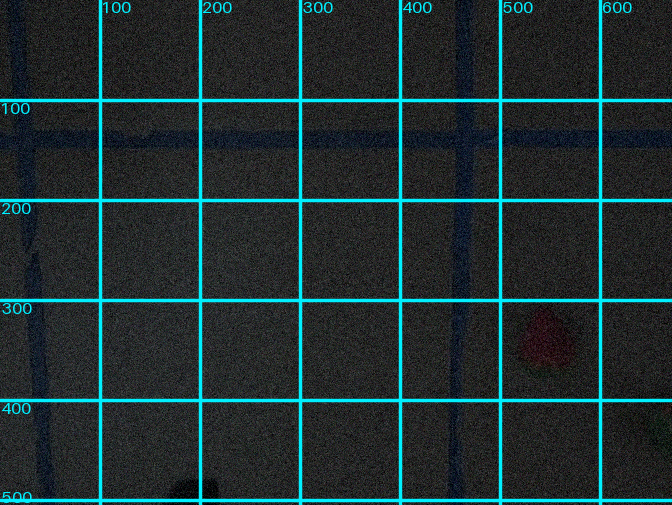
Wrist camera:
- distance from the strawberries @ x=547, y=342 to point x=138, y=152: 24.9 cm
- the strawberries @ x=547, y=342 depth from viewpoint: 44.3 cm
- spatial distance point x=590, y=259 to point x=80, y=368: 30.0 cm
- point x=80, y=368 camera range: 49.0 cm
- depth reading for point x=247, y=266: 47.0 cm
